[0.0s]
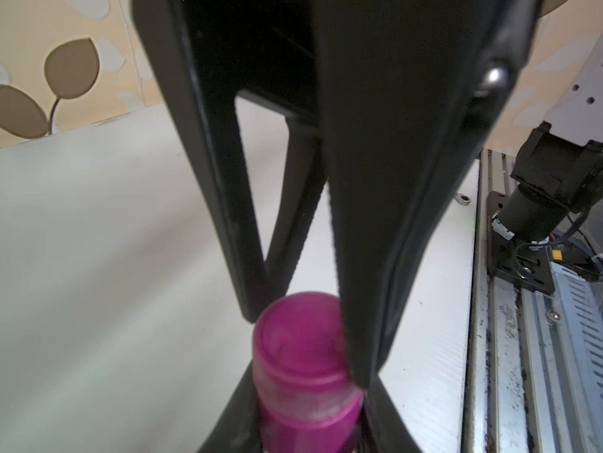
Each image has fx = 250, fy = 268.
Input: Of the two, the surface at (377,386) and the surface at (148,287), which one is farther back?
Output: surface at (148,287)
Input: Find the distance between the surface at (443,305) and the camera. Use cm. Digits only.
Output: 27.0
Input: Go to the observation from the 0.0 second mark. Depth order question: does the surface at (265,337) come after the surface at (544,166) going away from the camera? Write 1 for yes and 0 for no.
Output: 0
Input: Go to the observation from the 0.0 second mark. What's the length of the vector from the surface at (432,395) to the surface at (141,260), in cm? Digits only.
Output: 31.0
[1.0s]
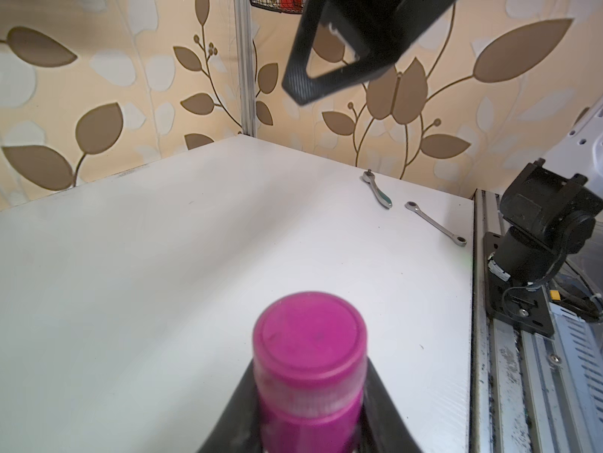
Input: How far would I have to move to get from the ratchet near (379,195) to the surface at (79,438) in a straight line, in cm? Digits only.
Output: 51.7
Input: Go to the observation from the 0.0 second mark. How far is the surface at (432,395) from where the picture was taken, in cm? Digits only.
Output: 20.7
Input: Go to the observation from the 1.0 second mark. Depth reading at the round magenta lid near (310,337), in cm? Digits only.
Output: 7.4
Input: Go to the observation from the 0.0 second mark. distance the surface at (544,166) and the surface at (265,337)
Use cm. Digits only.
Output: 37.5
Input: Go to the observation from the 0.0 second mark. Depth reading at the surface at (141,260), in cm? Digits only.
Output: 28.3
